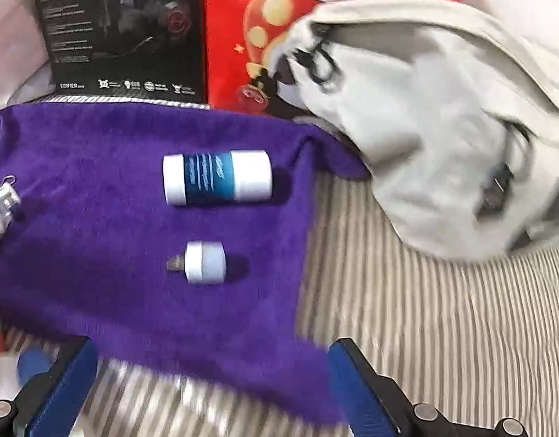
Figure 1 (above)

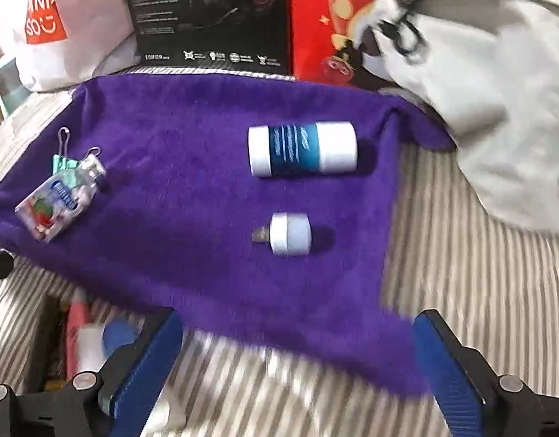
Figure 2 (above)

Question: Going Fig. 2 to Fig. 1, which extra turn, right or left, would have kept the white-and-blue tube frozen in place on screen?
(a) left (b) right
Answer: (a) left

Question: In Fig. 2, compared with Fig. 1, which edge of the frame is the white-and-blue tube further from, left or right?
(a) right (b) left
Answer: (b) left

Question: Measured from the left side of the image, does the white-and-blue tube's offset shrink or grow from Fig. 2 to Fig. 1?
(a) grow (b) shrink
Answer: (b) shrink

